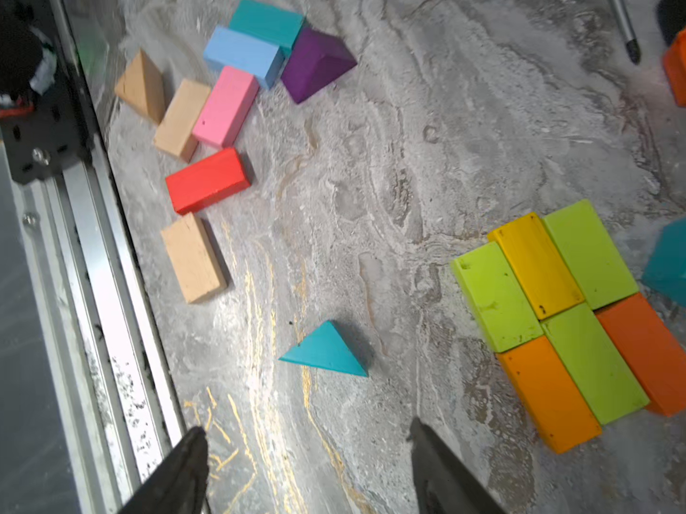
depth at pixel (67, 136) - 25 cm
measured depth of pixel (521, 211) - 24 cm
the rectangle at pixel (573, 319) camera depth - 21 cm
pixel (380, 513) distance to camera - 21 cm
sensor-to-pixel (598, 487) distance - 21 cm
